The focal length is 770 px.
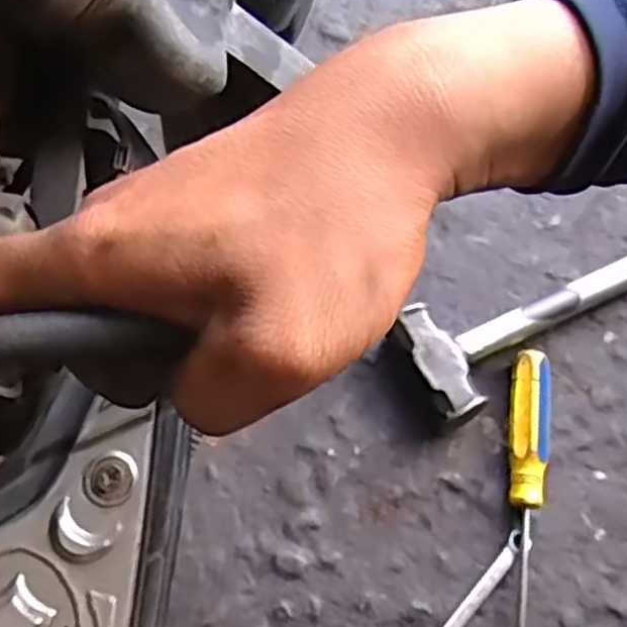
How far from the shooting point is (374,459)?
0.590 meters

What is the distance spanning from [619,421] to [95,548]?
1.492 ft

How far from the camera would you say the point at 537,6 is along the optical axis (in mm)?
202

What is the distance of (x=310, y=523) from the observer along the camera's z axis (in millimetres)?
570

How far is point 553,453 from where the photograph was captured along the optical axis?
602mm

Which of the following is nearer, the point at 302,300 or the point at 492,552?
the point at 302,300

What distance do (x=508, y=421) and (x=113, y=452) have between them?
0.378m

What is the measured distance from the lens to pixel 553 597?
1.840ft

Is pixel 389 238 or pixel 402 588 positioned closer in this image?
pixel 389 238

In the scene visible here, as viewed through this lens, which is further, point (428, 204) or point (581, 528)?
point (581, 528)

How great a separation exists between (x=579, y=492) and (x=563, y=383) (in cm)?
8.3

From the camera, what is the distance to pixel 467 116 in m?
0.183

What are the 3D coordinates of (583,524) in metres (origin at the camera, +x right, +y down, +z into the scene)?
(0.196, 0.152, 0.582)

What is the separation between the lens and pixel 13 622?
279 millimetres

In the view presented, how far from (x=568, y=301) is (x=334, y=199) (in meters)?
0.496

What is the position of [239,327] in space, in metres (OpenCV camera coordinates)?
(-0.017, 0.003, 0.175)

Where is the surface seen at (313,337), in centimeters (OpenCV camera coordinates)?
(0.0, 0.5, 17.5)

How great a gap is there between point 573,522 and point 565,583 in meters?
0.043

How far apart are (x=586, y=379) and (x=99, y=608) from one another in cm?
45.2

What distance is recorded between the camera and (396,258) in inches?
7.23

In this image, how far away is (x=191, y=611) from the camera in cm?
54.3
